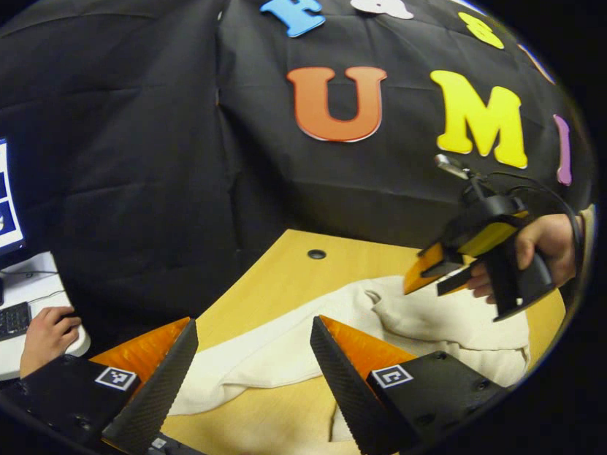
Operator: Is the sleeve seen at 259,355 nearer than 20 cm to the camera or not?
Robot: no
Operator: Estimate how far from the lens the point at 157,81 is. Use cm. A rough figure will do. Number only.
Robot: 50
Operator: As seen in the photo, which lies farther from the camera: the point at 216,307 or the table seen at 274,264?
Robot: table seen at 274,264
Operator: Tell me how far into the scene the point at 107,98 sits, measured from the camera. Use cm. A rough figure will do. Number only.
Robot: 41
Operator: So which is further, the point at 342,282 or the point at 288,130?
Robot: point at 288,130
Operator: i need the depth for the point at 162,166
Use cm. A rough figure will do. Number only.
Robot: 62
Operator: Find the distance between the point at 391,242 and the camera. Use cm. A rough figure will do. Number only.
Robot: 71
